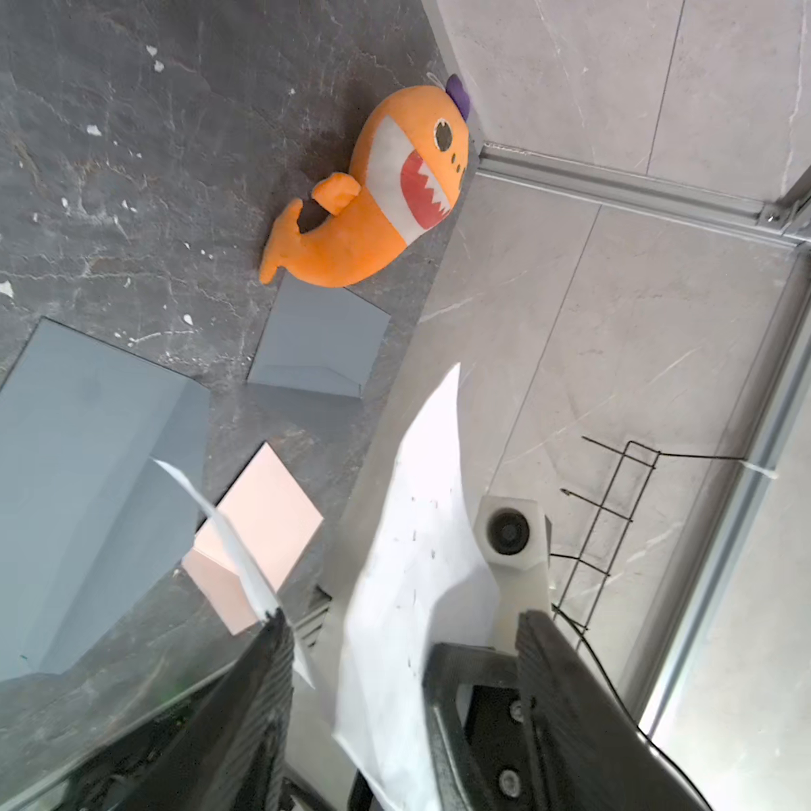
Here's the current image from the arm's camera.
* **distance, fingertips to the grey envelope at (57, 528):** 306 mm
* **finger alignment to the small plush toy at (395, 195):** left 8 mm; up 50 mm
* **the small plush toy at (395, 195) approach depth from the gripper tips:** 354 mm
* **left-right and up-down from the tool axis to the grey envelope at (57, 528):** left 228 mm; down 123 mm
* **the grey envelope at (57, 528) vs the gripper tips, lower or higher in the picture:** higher
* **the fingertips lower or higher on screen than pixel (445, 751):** higher
